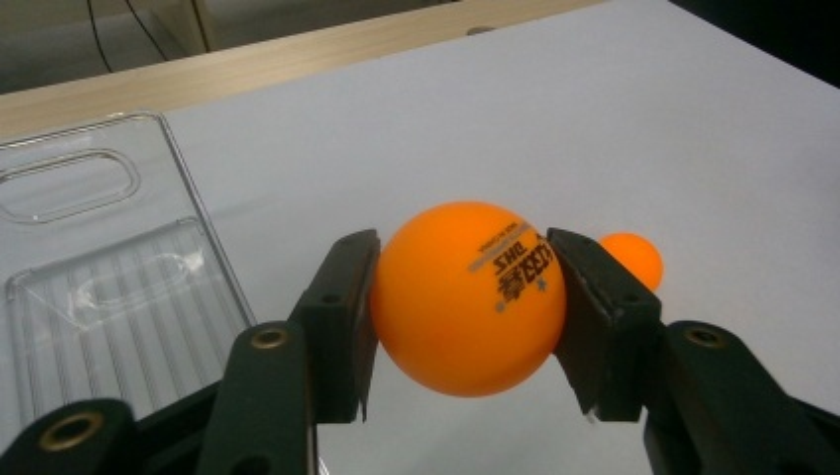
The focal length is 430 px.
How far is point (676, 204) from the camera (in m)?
0.306
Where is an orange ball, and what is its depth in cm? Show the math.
Position in the image: (634, 252)
Edge pixels: (615, 234), (661, 276)
Span in the image = sqrt((661 - 615)^2 + (276 - 234)^2) = 62 px
True span ≈ 3.2 cm
Distance = focal length * true span / span in the image = 430 * 3.2 / 62 = 22.2 cm
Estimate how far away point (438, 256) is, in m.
0.069
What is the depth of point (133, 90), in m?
0.352
